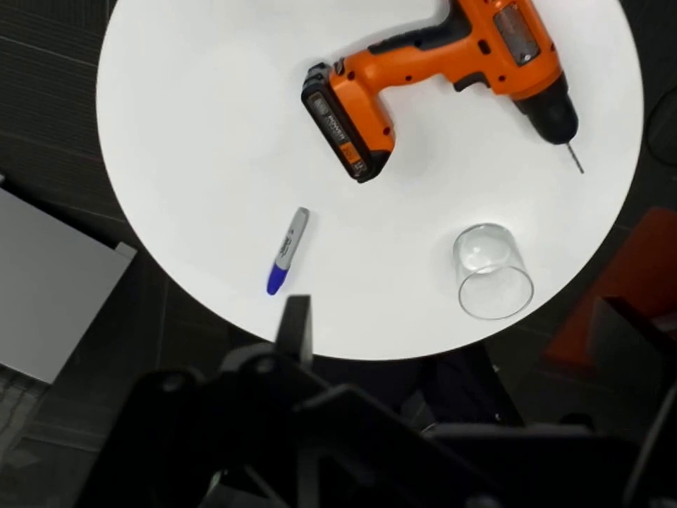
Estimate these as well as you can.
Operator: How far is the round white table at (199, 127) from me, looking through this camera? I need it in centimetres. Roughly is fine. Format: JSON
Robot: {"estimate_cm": 58}
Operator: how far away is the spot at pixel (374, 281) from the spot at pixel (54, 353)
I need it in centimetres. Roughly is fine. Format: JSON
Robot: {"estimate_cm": 90}
